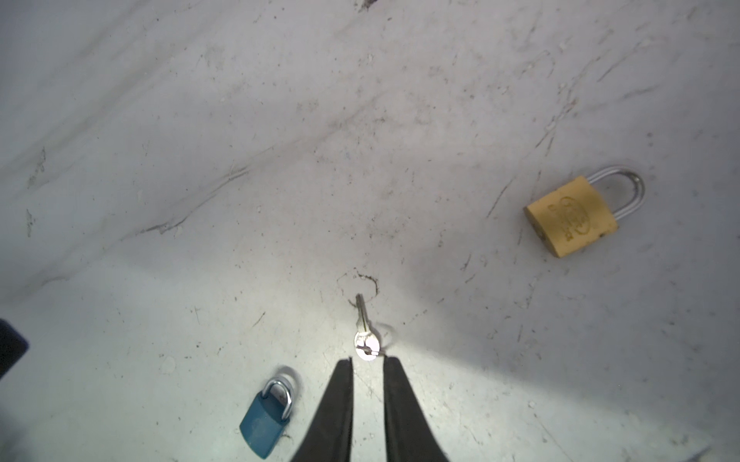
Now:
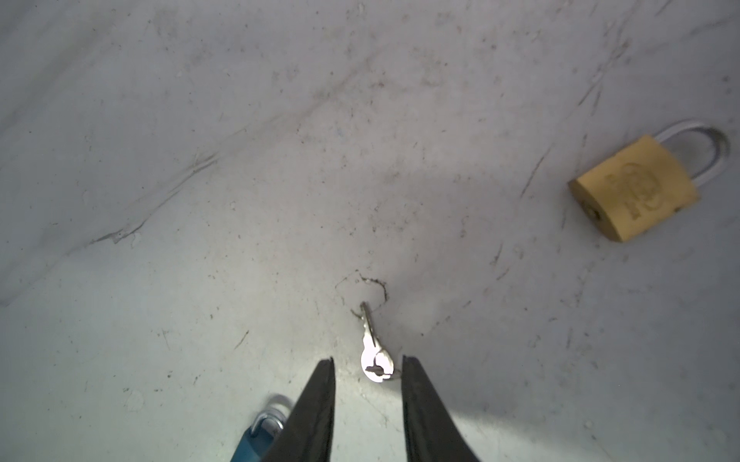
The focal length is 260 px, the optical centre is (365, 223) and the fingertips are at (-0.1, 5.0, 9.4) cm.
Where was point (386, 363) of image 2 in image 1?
[374, 344]
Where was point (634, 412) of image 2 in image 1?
[568, 396]
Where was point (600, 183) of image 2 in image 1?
[543, 211]
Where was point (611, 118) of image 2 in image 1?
[560, 159]
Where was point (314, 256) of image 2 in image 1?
[322, 254]
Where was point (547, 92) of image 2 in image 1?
[511, 135]
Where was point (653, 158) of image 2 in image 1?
[583, 194]
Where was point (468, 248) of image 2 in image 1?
[444, 255]
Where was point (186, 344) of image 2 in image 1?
[213, 321]
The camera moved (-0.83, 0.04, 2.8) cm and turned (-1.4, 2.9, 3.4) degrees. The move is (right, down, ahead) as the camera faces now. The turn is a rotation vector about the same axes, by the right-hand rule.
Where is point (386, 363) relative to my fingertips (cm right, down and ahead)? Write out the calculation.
Same point in image 1: (374, 344)
Lens distortion: small
Corrected for the turn = (374, 344) rotated by (1.4, -2.9, -3.4) degrees = (368, 336)
Disparity in y = 336 - 363 = -27 px
Pixels from centre = 336 - 223 = 113 px
Depth = (focal length * move down - pixels from centre * move ahead) / disparity = (260 * 0.04 - 113 * 2.8) / (-27) = (10.4 - 316.4) / (-27) = -306 / (-27) = 11.3 cm
Right of the camera ~ 0.9 cm
Down from the camera ~ 5.7 cm
From the fingertips = (right, down, depth) - fingertips = (0.9, 5.7, 11.3) - (-0.1, 5.0, 9.4) = (1.0, 0.7, 1.9) cm
Would closing now pinch that exact spot? maybe
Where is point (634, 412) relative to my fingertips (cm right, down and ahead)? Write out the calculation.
Same point in image 1: (568, 396)
Lens distortion: small
Corrected for the turn = (568, 396) rotated by (1.4, -2.9, -3.4) degrees = (554, 370)
Disparity in x = 554 - 634 = -80 px
Pixels from centre = 554 - 365 = 189 px
Depth = (focal length * move right - pixels from centre * move ahead) / disparity = (260 * (-0.83) - 189 * 2.8) / (-80) = (-215.8 - 529.2) / (-80) = -745 / (-80) = 9.3 cm
Right of the camera ~ 9.7 cm
Down from the camera ~ 6.4 cm
From the fingertips = (right, down, depth) - fingertips = (9.7, 6.4, 9.3) - (-0.1, 5.0, 9.4) = (9.8, 1.4, -0.1) cm
Would closing now pinch that exact spot? no
